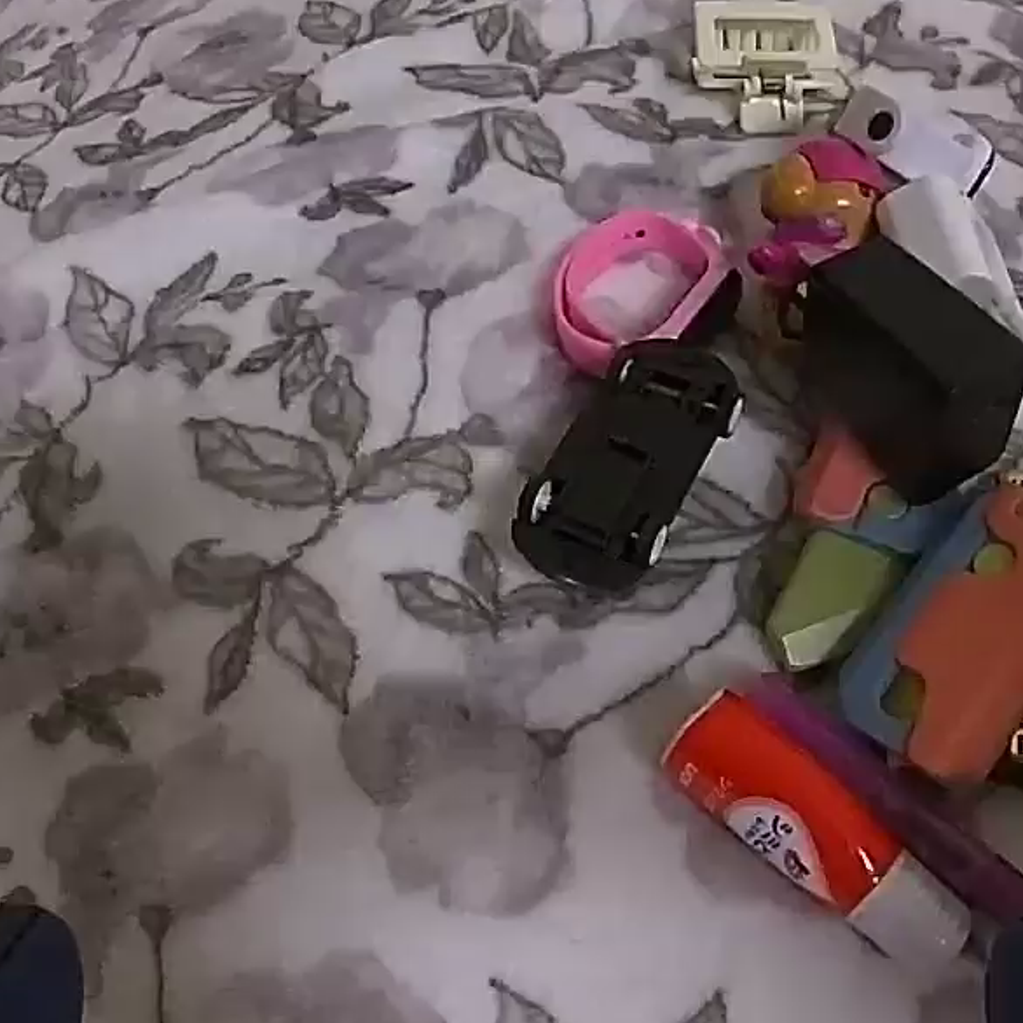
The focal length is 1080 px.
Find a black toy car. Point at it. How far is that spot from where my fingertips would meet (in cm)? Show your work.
Where the fingertips would meet: at (524, 888), depth ~ 13.1 cm
Black toy car: at (594, 522), depth ~ 24.7 cm
Ahead = object depth - fingertip depth = 24.7 - 13.1 = 11.6 cm
Right of the fingertips ~ 1.6 cm
Down from the fingertips ~ -5.4 cm
Distance = sqrt(ahead**2 + right**2 + down**2) = sqrt(11.6**2 + 1.6**2 + (-5.4)**2) = 12.9 cm
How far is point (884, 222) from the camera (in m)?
0.28
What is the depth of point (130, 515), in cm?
29.2
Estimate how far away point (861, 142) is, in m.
0.28
